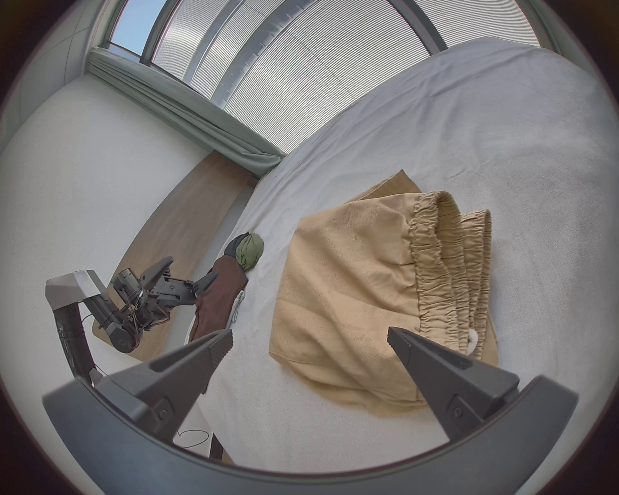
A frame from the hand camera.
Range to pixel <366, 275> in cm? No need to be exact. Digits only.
15
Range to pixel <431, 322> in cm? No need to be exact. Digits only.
11
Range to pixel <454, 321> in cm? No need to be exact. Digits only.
10
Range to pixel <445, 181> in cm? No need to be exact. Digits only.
16
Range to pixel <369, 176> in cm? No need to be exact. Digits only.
28
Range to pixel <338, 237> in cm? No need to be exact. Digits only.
19
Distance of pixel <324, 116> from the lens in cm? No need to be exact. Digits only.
97
